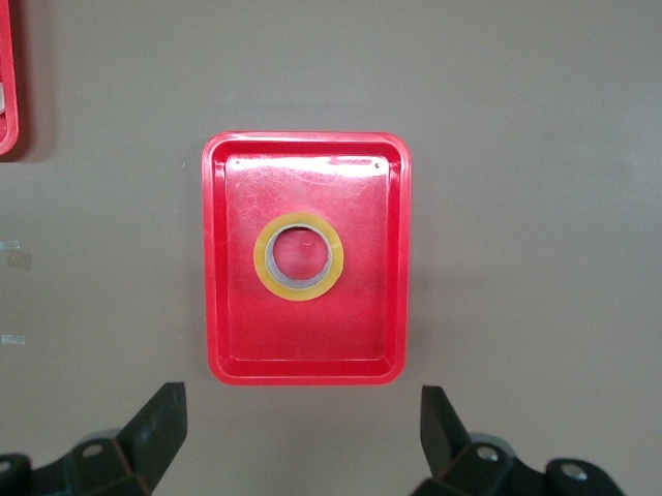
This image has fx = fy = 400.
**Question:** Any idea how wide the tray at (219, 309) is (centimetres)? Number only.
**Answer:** 26.6

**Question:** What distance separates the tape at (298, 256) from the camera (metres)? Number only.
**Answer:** 0.547

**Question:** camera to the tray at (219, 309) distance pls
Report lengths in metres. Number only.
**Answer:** 0.532

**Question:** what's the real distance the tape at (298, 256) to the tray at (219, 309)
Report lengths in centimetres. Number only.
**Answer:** 12.6

